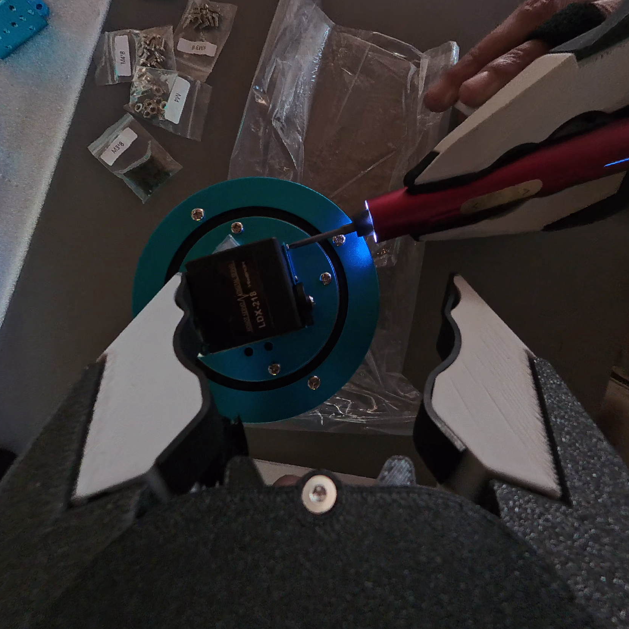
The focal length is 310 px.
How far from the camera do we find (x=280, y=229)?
0.145m

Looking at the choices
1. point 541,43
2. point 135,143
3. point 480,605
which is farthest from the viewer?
point 135,143

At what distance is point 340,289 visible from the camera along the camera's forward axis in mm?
147

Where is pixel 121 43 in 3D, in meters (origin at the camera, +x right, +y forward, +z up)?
(-0.144, 0.221, 0.205)

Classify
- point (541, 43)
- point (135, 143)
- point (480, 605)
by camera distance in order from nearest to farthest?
point (480, 605)
point (541, 43)
point (135, 143)

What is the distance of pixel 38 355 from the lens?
0.228 metres

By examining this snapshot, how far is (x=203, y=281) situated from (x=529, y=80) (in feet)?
0.462

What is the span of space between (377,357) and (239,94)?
22.1 cm

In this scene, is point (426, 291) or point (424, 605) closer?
point (424, 605)

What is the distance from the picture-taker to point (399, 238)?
222 mm

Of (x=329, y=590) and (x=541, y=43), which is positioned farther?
(x=541, y=43)

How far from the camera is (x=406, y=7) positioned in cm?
21.7

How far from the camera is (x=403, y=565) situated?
46mm

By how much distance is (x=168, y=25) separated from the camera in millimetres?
221

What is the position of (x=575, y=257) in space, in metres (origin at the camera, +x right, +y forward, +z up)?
(0.196, 0.220, 0.044)

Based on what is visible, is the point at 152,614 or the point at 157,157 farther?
the point at 157,157

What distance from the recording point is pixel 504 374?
7.9 centimetres

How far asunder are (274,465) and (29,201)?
259 millimetres

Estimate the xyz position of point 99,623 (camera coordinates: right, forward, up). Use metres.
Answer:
(-0.027, 0.042, -0.039)

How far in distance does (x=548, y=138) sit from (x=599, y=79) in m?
0.022

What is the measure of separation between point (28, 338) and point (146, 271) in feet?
0.498

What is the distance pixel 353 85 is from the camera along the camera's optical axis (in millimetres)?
219

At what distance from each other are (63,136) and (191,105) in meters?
0.097
